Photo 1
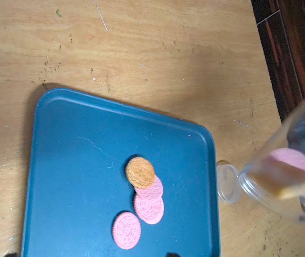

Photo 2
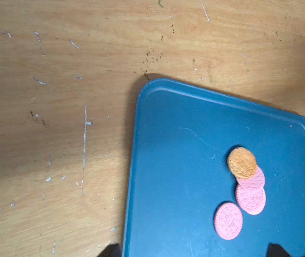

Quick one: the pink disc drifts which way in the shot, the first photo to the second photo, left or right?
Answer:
Right.
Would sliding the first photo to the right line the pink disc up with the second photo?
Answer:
Yes.
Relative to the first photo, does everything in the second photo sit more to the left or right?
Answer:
Right.
